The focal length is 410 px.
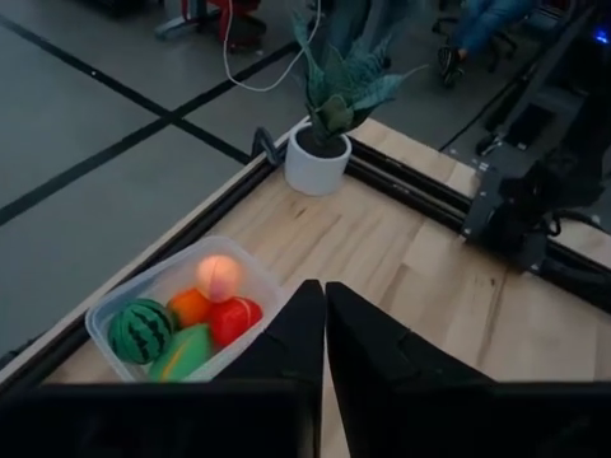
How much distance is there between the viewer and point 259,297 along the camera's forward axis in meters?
0.448

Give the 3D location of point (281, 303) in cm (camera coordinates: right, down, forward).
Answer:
(-2.5, 7.8, 42.9)

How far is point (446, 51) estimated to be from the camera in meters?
2.946

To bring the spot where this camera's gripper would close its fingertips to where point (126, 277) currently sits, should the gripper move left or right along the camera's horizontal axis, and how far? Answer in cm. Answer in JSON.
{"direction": "left", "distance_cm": 22.1}

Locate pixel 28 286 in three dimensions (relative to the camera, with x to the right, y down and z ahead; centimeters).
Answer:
(-94.5, 19.8, 135.4)

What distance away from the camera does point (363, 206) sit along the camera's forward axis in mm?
669

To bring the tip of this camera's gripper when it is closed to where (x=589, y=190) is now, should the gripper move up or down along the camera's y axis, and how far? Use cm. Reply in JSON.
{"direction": "up", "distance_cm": 6.9}

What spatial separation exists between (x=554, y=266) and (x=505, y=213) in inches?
4.64

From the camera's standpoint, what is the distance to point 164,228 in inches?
64.74

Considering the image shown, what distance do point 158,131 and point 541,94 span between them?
2.074m

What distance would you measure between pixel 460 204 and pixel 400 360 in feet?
2.228

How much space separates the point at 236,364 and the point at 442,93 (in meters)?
3.133

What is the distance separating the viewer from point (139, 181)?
179.7cm

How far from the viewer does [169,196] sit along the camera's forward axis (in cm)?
176.8

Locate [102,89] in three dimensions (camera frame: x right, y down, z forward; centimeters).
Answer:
(-111.1, -76.2, 220.1)

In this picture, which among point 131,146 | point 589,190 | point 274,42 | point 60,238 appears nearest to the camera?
point 589,190

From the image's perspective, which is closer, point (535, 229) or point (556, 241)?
point (535, 229)

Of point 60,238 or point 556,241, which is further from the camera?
point 60,238

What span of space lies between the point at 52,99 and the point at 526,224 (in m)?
2.286

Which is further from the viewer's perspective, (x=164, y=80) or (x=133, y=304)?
(x=164, y=80)

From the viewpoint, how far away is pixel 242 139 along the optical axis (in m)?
2.148

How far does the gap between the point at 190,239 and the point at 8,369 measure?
243 mm

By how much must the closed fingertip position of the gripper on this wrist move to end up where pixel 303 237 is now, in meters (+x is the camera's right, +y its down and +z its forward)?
(-0.009, -0.008, 0.493)

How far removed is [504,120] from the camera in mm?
2632

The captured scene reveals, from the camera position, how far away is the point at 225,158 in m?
2.017

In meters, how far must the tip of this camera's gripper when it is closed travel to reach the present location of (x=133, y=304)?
0.328

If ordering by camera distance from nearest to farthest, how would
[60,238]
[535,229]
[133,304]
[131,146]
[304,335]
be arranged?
[304,335]
[133,304]
[535,229]
[60,238]
[131,146]
